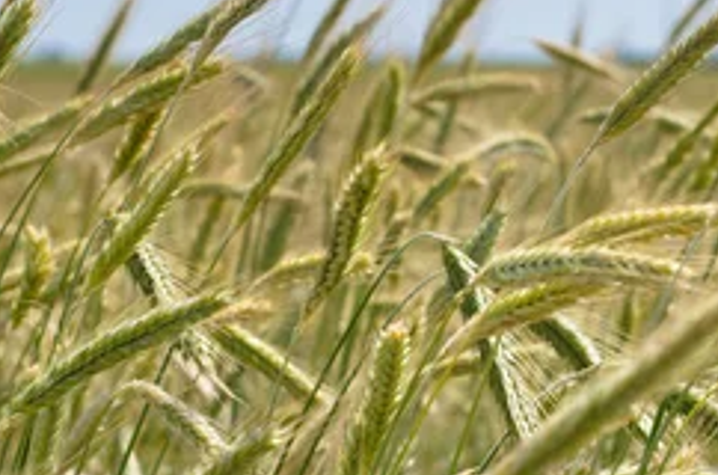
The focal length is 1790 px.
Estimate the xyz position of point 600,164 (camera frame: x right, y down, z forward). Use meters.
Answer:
(0.75, -0.23, 5.56)

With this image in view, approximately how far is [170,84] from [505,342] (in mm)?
611

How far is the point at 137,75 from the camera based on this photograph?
8.39ft

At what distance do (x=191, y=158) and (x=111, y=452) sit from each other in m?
1.87

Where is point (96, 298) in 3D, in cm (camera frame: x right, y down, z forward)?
(-49, 12, 345)

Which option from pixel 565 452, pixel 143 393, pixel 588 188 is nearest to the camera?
pixel 565 452

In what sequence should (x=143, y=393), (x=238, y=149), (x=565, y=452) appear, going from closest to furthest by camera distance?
(x=565, y=452)
(x=143, y=393)
(x=238, y=149)

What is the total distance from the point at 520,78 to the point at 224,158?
0.94m

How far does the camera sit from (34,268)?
2756 mm

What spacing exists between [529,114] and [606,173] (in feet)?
3.86

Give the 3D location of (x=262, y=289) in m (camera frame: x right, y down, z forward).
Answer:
(-0.15, 0.08, 2.86)

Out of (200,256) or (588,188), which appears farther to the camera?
(588,188)

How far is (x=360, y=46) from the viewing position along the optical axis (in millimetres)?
2704

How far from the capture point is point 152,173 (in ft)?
8.72

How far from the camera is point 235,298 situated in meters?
2.62

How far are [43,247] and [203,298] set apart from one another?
70 cm

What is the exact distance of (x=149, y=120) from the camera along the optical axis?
8.93 ft

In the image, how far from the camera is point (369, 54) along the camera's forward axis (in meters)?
3.11

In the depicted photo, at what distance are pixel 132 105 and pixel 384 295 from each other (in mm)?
977

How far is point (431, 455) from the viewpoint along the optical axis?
4.68 meters

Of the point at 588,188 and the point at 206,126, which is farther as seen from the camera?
the point at 588,188

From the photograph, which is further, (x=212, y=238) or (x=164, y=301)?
(x=212, y=238)

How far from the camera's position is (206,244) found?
392 centimetres
